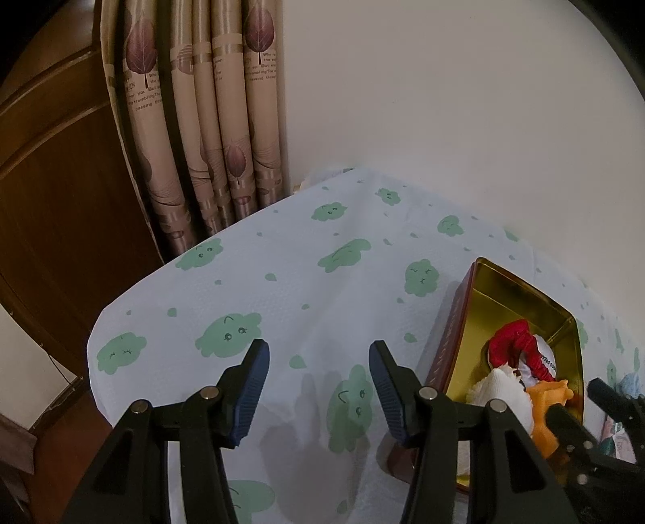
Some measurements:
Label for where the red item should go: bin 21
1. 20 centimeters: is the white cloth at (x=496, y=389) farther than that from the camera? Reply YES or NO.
NO
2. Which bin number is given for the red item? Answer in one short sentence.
The red item should go in bin 21.
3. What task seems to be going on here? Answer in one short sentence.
Robot grippers seem to be sorting small items into or out of a box on a table.
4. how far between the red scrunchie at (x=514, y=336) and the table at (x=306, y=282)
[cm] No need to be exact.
23 centimeters
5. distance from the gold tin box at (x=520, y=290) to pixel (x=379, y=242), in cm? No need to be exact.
20 centimeters
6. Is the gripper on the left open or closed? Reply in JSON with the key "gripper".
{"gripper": "open"}
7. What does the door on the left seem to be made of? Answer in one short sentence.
The door seems to be made of dark brown wood.
